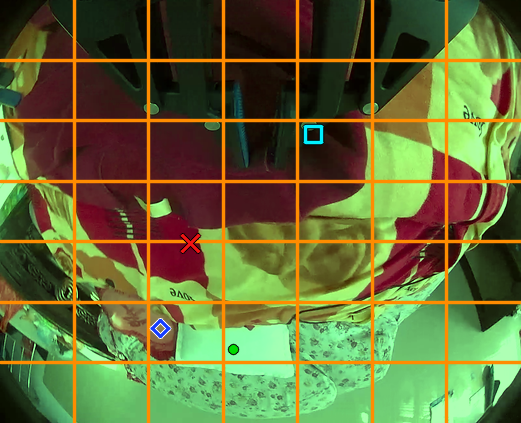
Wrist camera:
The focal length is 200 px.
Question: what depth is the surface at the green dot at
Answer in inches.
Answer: 19.7 inches

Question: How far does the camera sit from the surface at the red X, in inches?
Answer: 10.6 inches

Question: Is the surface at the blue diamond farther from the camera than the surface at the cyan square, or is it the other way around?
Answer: The surface at the blue diamond

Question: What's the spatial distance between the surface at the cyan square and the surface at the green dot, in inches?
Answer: 24.6 inches

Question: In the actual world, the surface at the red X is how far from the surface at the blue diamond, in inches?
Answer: 21.7 inches

